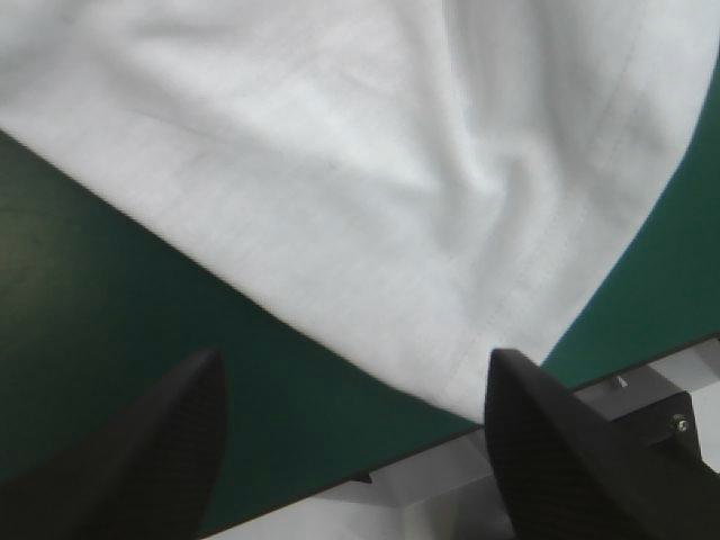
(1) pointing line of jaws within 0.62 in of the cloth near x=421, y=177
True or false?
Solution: False.
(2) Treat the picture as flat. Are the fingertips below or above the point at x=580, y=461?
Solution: Above.
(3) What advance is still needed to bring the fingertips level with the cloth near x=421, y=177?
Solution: 2.6 in.
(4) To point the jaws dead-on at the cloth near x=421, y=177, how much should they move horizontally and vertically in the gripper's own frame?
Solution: Right: 0.8 in and up: 1.2 in.
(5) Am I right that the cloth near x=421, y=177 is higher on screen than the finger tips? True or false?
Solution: True.
